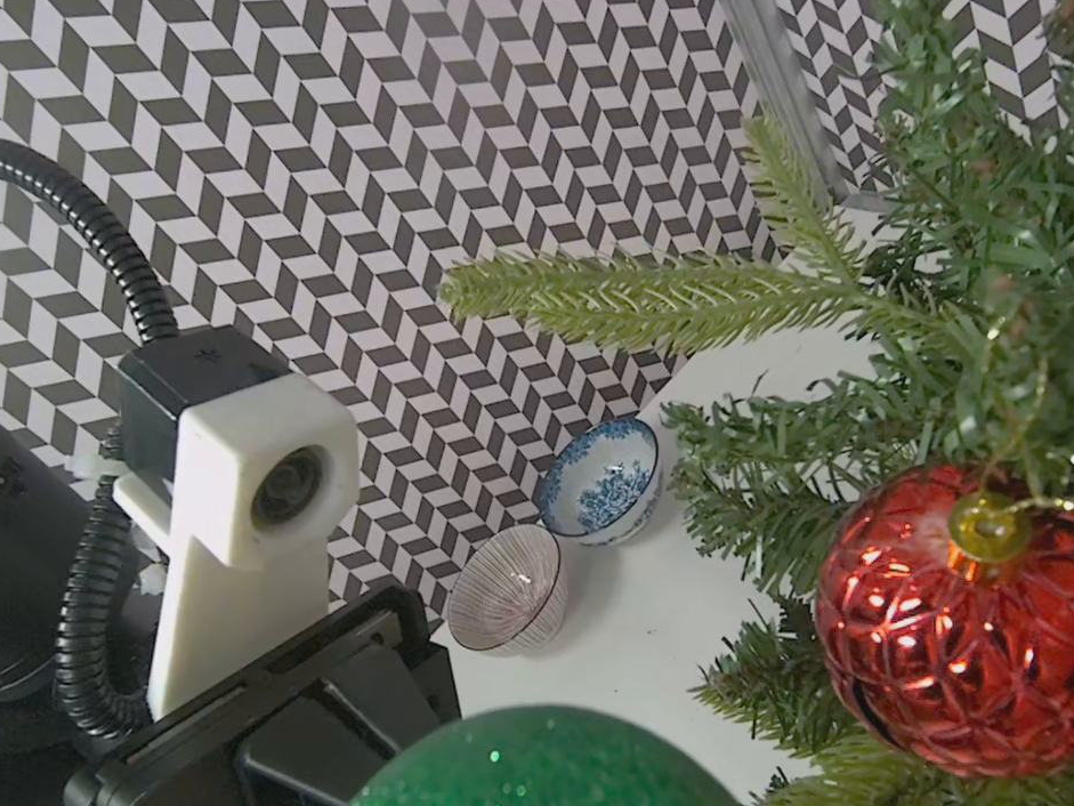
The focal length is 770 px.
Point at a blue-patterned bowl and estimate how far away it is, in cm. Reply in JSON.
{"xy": [596, 491], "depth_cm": 70.4}
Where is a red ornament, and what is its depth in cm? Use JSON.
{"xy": [984, 610], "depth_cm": 12.6}
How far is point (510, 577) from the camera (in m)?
0.686
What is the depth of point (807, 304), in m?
0.196
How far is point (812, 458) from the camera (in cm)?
16.7
